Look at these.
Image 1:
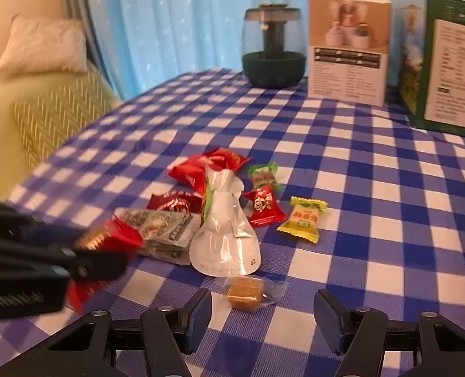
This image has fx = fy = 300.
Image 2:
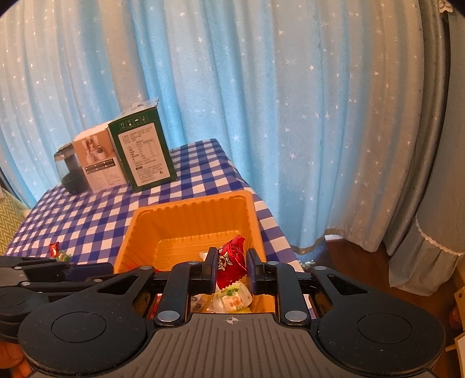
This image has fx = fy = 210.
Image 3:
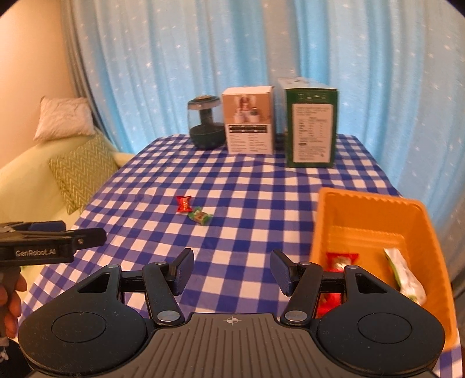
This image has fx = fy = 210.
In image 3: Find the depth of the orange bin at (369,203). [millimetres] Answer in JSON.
{"result_mm": 323}

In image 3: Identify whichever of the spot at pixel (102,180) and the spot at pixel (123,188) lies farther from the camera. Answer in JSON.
{"result": "spot at pixel (102,180)"}

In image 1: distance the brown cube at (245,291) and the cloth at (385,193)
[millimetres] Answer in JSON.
{"result_mm": 171}

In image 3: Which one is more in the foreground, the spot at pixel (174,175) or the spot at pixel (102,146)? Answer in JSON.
{"result": "spot at pixel (174,175)"}

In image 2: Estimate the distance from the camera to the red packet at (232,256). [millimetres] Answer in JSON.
{"result_mm": 135}

